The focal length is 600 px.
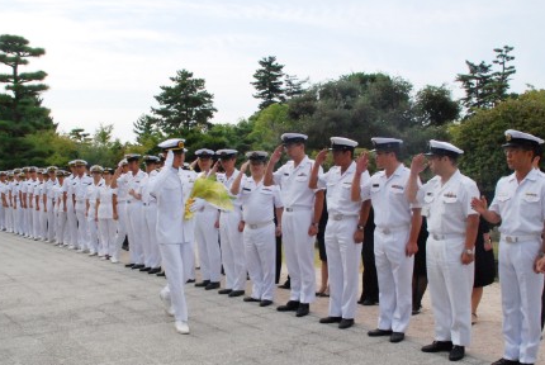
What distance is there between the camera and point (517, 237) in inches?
195

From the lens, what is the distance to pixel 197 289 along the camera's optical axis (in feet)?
30.1

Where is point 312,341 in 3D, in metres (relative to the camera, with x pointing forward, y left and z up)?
(5.97, -0.40, -1.58)

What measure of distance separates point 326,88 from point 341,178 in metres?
20.1

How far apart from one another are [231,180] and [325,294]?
7.21ft

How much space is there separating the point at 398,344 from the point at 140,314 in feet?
10.5

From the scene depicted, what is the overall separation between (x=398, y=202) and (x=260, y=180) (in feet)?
8.17

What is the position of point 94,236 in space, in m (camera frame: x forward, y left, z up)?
(13.71, 4.07, -1.23)

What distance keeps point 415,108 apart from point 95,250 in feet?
56.4

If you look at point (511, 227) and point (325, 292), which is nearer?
point (511, 227)

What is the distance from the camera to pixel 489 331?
6.61 meters

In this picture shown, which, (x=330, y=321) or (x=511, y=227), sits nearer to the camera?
(x=511, y=227)

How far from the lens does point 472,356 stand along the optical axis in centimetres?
544

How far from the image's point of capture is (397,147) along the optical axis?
6.27 metres

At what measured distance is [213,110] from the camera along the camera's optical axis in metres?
51.5

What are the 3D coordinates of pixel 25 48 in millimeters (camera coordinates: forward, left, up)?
(39394, 16055, 8699)

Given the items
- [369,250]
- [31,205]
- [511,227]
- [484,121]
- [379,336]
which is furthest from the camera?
[31,205]

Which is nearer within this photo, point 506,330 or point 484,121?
point 506,330

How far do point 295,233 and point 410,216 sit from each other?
5.46 ft

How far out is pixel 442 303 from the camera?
5622 millimetres

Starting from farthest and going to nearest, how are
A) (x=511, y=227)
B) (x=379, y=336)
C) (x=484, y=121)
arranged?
(x=484, y=121)
(x=379, y=336)
(x=511, y=227)

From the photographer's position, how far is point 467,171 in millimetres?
11538

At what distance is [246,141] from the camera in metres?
42.2
